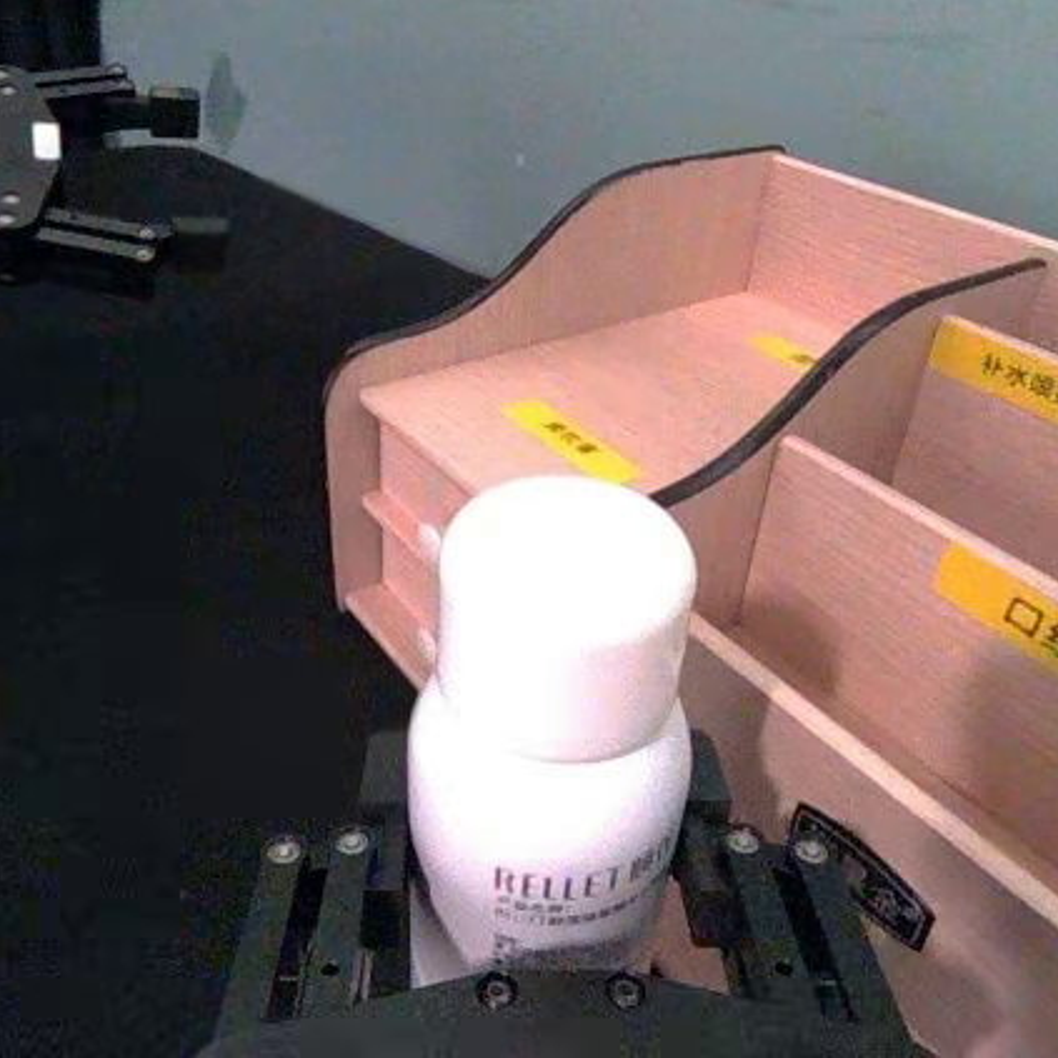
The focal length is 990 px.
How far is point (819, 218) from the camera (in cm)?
34.9
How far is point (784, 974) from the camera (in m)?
0.118
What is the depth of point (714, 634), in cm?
20.5
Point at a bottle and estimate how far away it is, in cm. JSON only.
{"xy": [546, 746], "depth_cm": 12.1}
